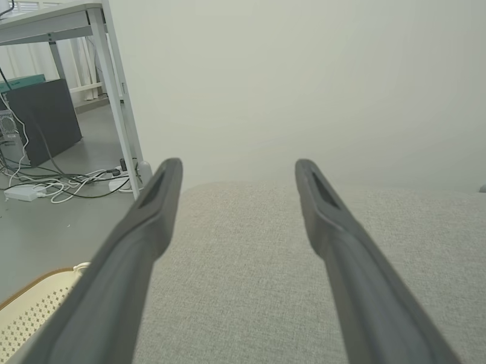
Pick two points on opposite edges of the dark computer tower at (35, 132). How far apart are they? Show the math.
Real size: about 45.1 cm
Edges: (22, 86), (44, 161)
Size in the image = sqrt((44 - 22)^2 + (161 - 86)^2) = 78 px
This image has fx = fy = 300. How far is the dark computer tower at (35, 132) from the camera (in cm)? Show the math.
Depth = focal length * real size / size in the image = 300 * 45.1 / 78 = 173.5 cm
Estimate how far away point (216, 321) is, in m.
0.262
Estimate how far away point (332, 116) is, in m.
0.736
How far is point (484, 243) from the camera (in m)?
0.311
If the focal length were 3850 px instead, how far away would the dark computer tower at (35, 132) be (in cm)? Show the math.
Depth = focal length * real size / size in the image = 3850 * 45.1 / 78 = 2226.1 cm
